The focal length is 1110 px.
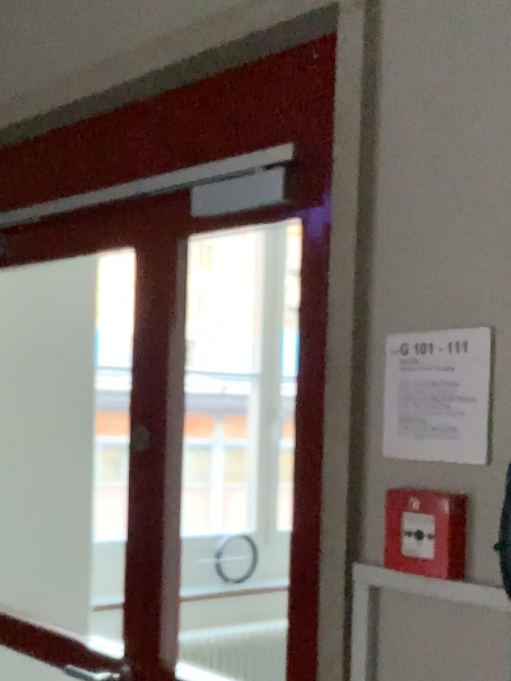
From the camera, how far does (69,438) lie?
12.4 ft

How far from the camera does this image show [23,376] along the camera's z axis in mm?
3722

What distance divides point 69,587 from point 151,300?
65.0 inches

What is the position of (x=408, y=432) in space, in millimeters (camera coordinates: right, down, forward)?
(248, 152, 1817)

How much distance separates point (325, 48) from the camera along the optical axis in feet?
6.85

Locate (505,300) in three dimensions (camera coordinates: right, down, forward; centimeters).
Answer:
(37, -6, 170)

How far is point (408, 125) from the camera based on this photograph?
1.87 metres

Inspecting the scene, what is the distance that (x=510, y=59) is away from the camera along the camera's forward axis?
1.72 meters

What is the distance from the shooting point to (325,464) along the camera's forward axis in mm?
1923

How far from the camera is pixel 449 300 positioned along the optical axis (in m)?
1.78

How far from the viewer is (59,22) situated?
271 centimetres

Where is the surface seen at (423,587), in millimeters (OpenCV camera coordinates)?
(266, 391, 1755)

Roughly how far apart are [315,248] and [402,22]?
40 cm

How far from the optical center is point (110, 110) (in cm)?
262
